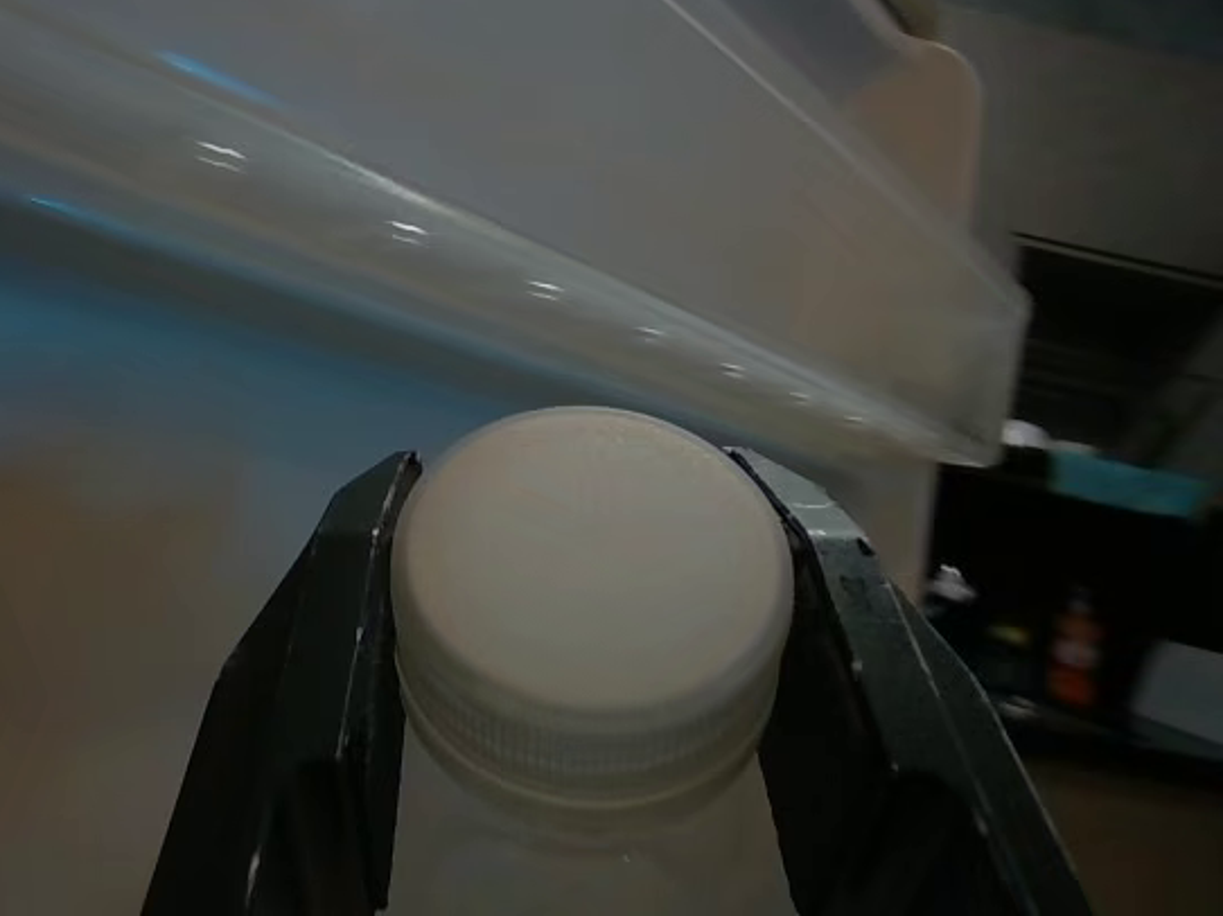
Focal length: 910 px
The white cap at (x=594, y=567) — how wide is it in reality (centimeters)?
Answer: 3.3
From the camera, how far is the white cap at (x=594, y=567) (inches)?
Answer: 3.0
